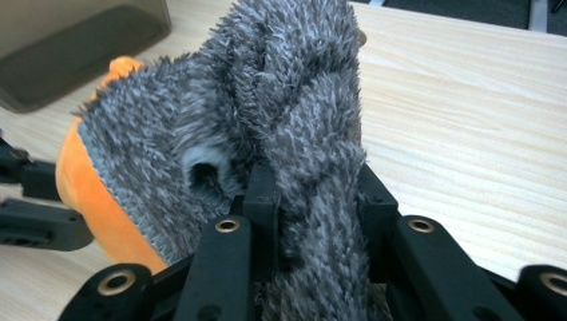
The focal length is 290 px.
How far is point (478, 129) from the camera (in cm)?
25.6
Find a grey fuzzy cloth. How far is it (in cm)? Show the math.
Pixel: (250, 100)
Opposite edges: (103, 180), (363, 154)
Size in the image = sqrt((363 - 103)^2 + (180 - 154)^2) = 261 px
True size: about 8.4 cm
Distance = focal length * true size / size in the image = 290 * 8.4 / 261 = 9.3 cm
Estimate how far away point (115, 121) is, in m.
0.095
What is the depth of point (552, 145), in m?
0.243
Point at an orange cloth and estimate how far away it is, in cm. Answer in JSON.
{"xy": [86, 195], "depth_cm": 12.7}
